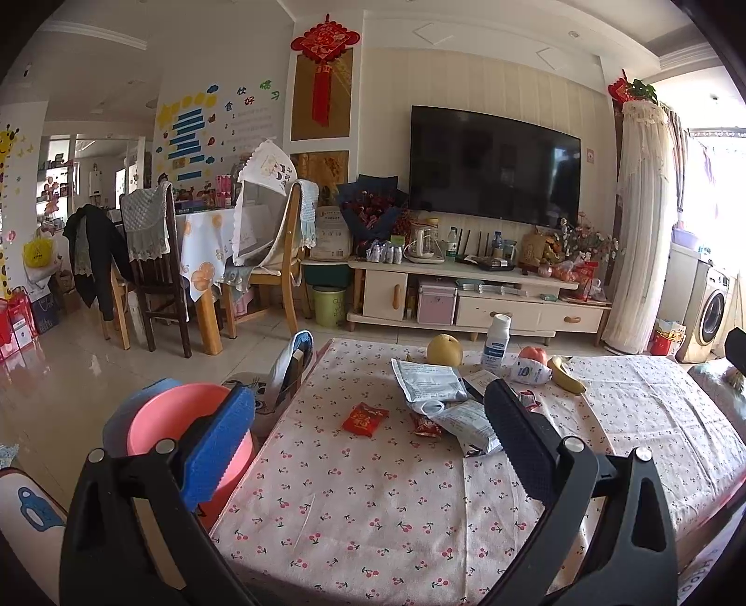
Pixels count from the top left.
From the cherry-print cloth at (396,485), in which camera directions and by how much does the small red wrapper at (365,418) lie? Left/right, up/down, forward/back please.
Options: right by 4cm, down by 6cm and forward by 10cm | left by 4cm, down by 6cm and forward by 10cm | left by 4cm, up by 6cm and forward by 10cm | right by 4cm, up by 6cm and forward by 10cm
left by 4cm, up by 6cm and forward by 10cm
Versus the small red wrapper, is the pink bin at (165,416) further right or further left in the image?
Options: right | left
left
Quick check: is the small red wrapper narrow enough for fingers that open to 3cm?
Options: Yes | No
No
